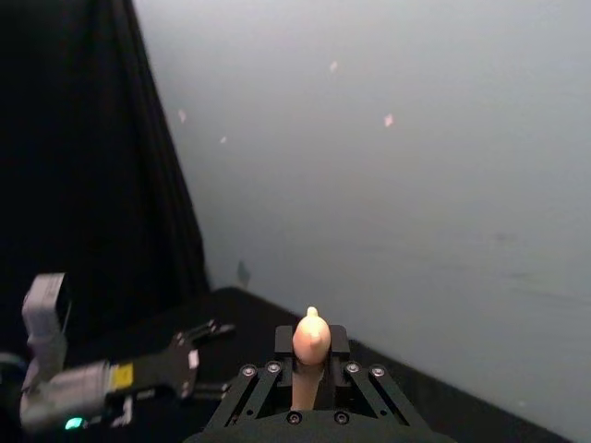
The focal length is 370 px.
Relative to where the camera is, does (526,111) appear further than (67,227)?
No

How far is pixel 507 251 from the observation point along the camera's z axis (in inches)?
15.14

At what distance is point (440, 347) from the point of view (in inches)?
19.30

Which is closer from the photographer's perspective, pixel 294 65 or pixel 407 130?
pixel 407 130

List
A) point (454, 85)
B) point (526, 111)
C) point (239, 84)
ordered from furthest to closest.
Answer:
point (239, 84) > point (454, 85) > point (526, 111)

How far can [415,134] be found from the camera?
430 millimetres

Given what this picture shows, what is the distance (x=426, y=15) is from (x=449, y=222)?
0.751 ft

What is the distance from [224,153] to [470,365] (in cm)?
60.4

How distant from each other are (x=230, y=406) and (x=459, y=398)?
0.443 meters

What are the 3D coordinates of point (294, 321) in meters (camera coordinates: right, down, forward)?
(0.001, 0.197, 0.716)

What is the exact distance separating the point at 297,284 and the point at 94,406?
417mm

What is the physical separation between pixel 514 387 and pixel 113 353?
708 mm

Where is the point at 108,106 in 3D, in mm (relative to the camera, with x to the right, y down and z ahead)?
(-466, -291, 909)

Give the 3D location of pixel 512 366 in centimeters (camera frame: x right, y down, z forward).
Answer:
(25.4, 16.9, 41.8)

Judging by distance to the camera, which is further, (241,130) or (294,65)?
(241,130)

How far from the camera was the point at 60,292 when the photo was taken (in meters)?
0.313

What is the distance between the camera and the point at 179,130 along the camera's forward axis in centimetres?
94.0

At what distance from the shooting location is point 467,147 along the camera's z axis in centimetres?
38.6

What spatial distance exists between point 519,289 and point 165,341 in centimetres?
63.2

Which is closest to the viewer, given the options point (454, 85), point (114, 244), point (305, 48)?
point (454, 85)

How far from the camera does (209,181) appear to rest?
2.926ft

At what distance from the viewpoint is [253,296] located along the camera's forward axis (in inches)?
34.13

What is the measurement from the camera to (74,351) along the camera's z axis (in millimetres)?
780
